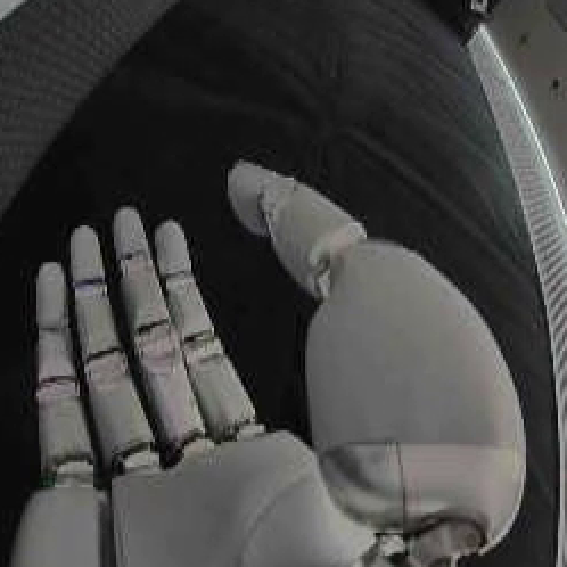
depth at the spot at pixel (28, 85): 15 cm.
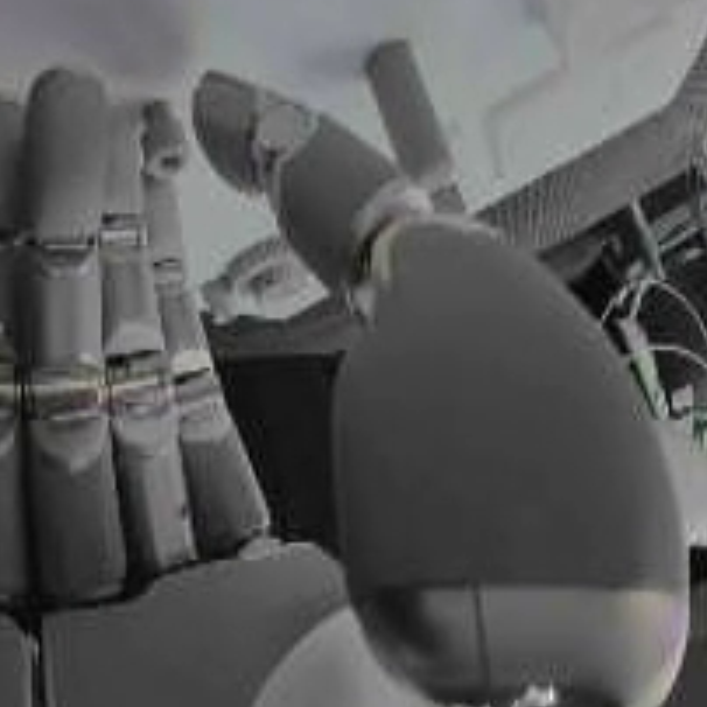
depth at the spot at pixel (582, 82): 23 cm.
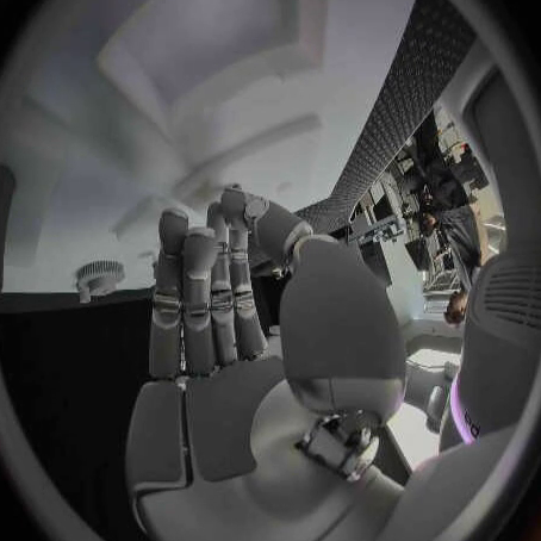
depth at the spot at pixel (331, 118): 9 cm.
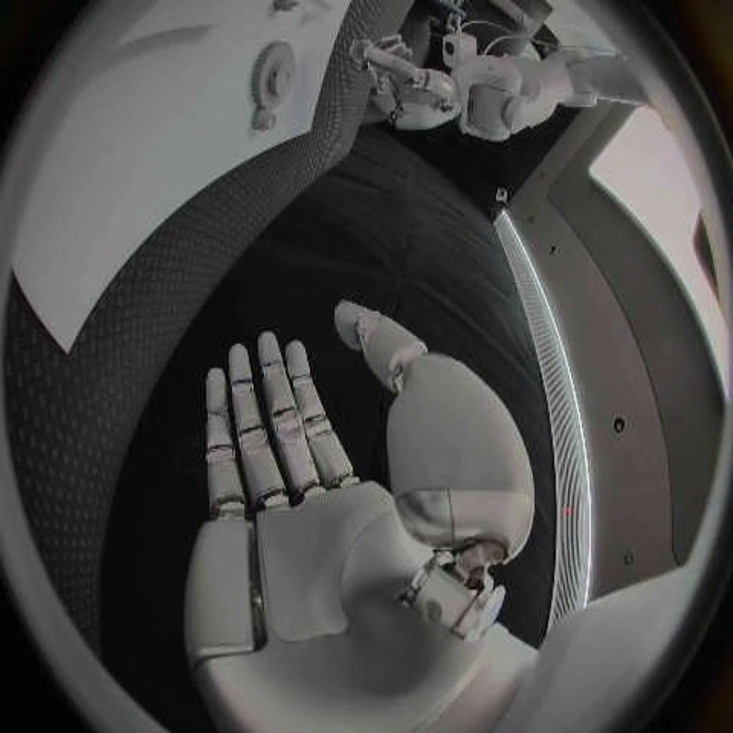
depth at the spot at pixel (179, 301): 16 cm.
